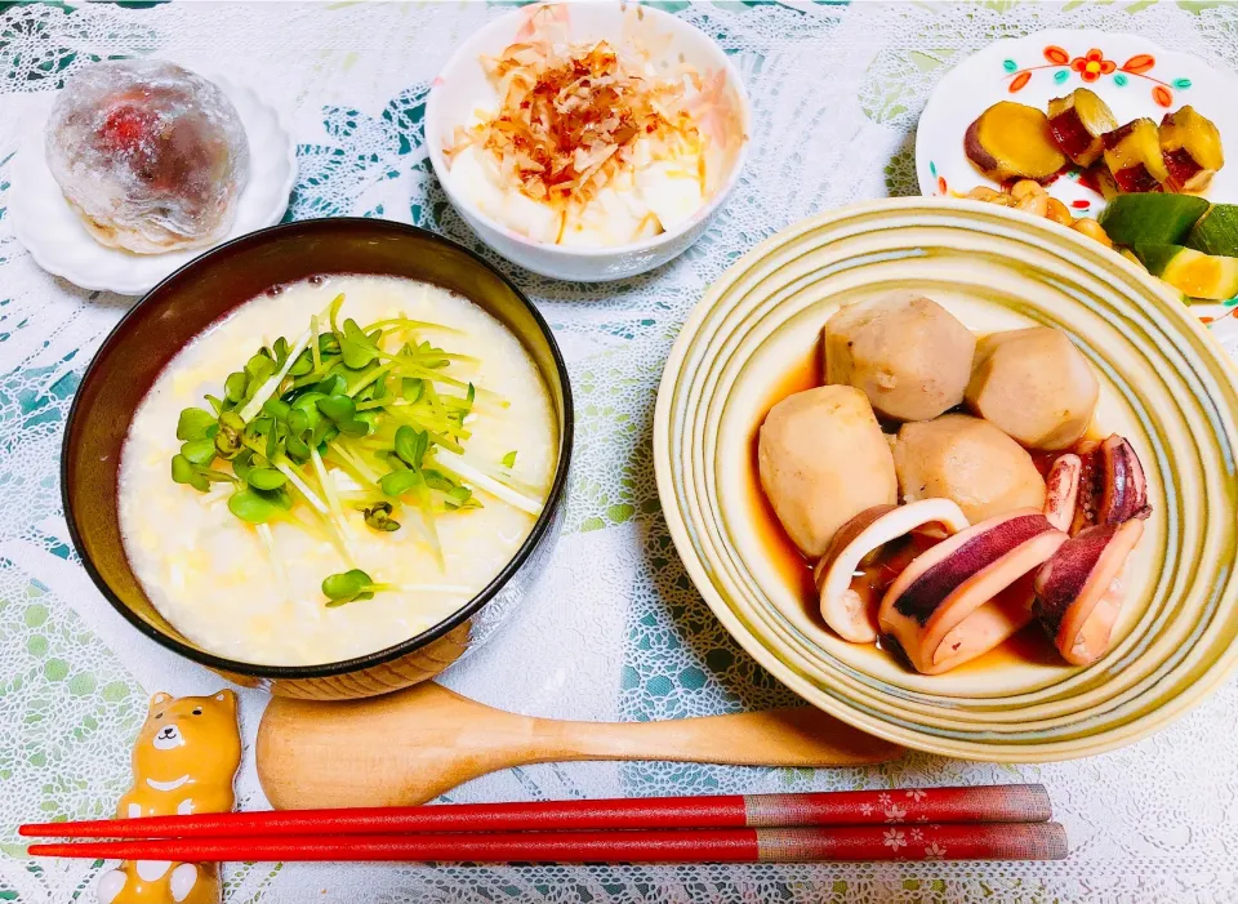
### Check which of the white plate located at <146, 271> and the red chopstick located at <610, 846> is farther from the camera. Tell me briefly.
The white plate, it's more distant.

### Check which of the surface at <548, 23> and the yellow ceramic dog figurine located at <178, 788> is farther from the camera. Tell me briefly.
The surface at <548, 23>, it's more distant.

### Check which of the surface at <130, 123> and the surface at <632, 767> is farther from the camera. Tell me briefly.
The surface at <130, 123>, it's more distant.

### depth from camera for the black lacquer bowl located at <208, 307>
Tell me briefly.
Roughly 26.1 centimetres.

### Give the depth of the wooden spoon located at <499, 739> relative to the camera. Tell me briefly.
Close to 24.7 centimetres.

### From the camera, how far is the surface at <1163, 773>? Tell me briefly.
Approximately 25.2 centimetres.

